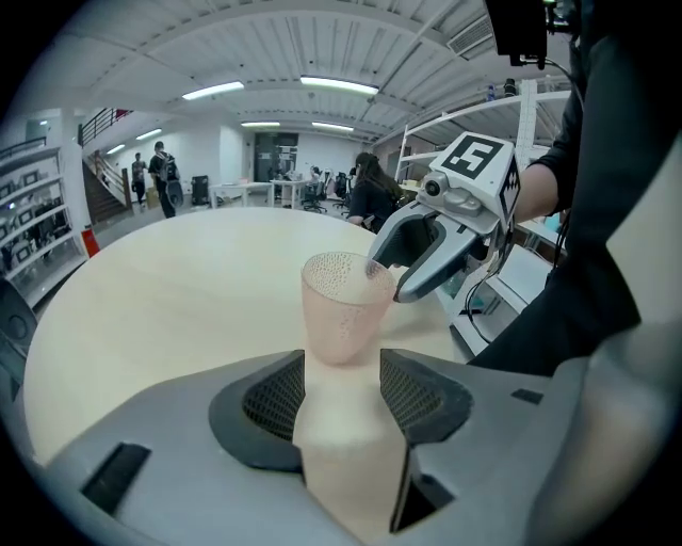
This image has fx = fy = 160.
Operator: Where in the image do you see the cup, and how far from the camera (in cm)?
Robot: x=343, y=310, 11 cm
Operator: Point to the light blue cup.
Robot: Not in view.
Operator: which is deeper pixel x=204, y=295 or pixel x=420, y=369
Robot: Pixel x=204, y=295.
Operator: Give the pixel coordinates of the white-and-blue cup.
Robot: White-and-blue cup not visible.
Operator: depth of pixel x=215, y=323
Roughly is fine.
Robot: Around 17 cm.
